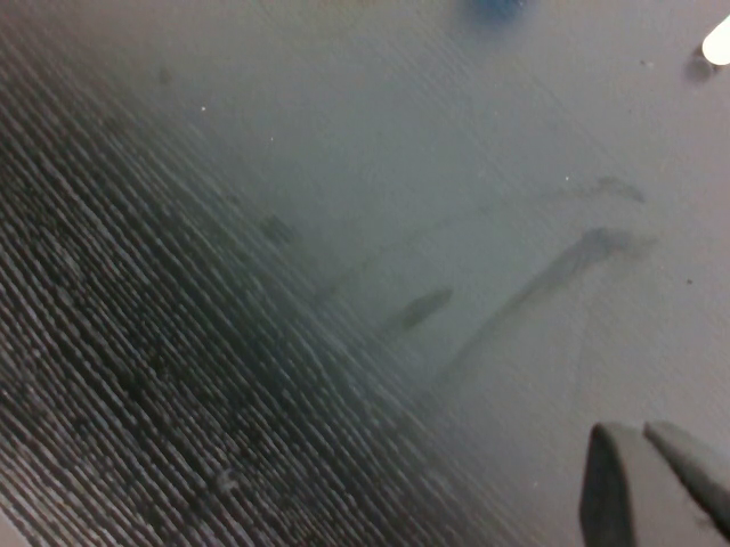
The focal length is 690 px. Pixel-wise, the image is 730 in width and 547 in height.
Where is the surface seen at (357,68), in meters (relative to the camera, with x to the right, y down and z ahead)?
(0.001, -0.096, 0.312)

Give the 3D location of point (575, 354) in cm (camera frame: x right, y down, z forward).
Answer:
(9.4, 3.2, 29.7)

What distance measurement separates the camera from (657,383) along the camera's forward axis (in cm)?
30.2

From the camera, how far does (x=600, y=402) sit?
0.292m

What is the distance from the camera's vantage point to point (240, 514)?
0.086m

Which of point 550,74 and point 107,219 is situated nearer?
point 107,219

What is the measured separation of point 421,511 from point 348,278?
0.094m

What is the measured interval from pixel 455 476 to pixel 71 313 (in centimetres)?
15.5

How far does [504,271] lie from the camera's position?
0.301 meters

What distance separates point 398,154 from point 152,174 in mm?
106

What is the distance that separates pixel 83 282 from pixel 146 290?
0.071 feet

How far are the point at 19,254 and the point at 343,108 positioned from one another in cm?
14.5

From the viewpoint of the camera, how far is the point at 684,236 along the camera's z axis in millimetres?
332

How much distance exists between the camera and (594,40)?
13.99 inches

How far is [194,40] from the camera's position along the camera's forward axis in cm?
29.4

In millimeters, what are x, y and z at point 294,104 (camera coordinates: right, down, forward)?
(-26, -77, 298)

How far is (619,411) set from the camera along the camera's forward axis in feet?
0.961

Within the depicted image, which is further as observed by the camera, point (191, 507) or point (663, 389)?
point (663, 389)

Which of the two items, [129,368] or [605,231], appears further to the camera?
[605,231]

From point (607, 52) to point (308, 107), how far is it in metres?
0.164

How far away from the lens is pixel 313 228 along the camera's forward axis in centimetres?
28.4
